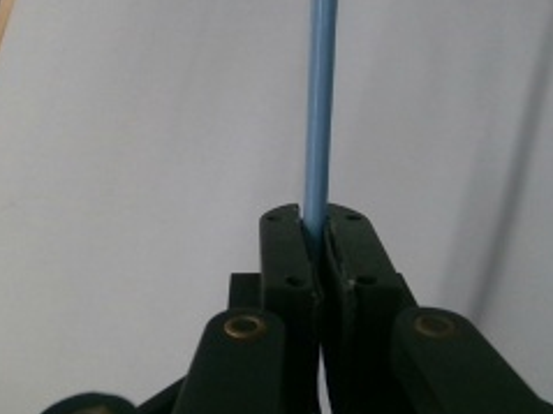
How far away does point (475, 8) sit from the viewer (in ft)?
0.509

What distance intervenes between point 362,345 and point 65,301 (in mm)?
213

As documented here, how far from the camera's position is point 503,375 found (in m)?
0.061

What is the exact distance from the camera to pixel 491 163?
14.3cm

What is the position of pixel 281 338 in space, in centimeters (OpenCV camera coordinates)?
(0.1, 1.8, 6.9)

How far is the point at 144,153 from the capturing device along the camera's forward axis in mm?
237

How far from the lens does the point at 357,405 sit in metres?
0.082

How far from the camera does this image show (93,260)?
0.246 metres

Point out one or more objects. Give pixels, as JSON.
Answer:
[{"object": "blue wire", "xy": [320, 79]}]

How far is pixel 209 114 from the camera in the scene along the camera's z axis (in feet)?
0.709

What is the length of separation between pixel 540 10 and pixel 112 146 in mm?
194

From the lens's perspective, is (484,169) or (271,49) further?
(271,49)

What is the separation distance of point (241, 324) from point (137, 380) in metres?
0.159

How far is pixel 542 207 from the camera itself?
5.26 inches

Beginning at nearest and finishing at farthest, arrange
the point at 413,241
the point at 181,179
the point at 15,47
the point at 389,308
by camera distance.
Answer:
1. the point at 389,308
2. the point at 413,241
3. the point at 181,179
4. the point at 15,47

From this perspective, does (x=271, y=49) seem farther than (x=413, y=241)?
Yes

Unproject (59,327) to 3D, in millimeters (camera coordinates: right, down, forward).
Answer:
(-112, 62, 252)

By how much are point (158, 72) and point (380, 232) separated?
0.143 m
